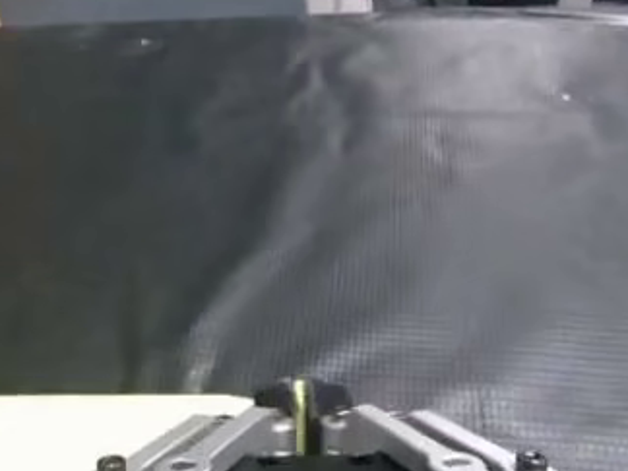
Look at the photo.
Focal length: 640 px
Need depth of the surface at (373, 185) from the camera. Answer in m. roughly 0.319 metres
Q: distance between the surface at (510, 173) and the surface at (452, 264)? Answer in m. roughly 0.069 metres
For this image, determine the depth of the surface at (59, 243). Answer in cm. roughly 30.6 centimetres
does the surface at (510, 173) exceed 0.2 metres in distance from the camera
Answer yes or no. yes
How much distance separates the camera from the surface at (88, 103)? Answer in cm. roughly 40.6 centimetres
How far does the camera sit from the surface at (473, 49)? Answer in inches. roughly 16.1 inches
